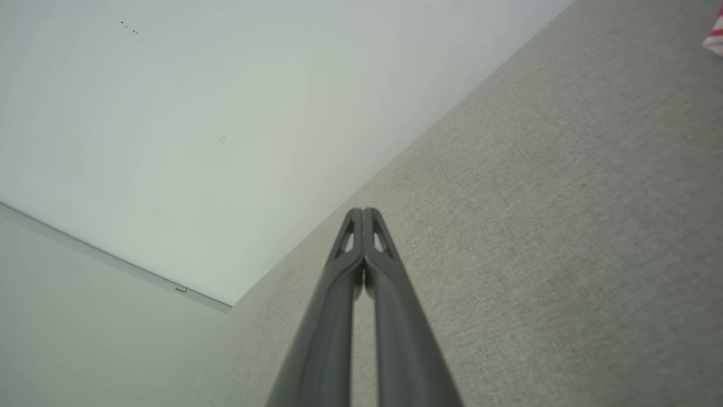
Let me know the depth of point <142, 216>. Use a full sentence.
The depth of point <142, 216> is 0.776 m.
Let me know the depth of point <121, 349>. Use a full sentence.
The depth of point <121, 349> is 0.787 m.
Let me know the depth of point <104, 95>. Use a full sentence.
The depth of point <104, 95> is 0.579 m.
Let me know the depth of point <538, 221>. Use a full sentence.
The depth of point <538, 221> is 0.187 m.
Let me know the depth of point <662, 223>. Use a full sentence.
The depth of point <662, 223> is 0.135 m.
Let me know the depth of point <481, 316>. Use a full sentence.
The depth of point <481, 316> is 0.181 m.
